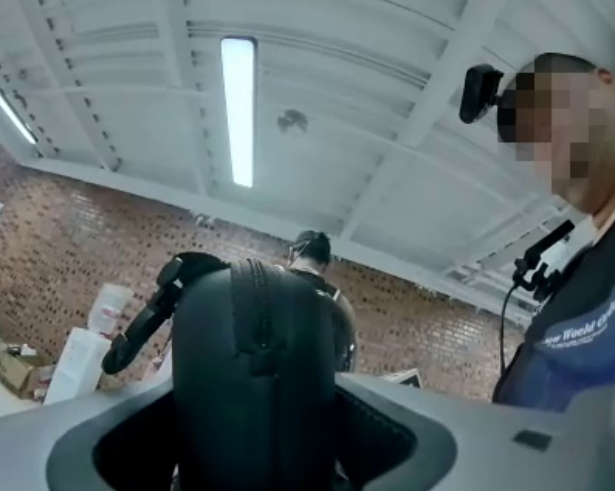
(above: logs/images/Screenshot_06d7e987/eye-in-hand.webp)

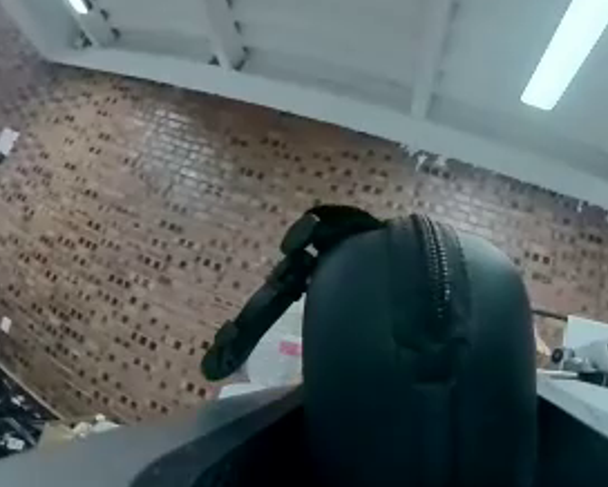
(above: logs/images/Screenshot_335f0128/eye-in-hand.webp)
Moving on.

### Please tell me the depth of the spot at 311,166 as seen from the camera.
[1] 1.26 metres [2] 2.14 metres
2

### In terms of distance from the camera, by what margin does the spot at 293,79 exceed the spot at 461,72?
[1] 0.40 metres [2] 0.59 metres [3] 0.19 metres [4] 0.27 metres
2

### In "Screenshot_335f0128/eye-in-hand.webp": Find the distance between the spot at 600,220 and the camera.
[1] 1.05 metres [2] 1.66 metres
2

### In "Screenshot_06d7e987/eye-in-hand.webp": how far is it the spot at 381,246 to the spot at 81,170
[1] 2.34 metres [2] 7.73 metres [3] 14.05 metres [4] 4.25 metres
4

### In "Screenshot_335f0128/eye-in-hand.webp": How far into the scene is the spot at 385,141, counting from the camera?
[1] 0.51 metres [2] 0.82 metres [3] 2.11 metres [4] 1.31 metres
3

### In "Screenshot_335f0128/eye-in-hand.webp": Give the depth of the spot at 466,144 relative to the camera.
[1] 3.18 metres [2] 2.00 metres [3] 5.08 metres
2

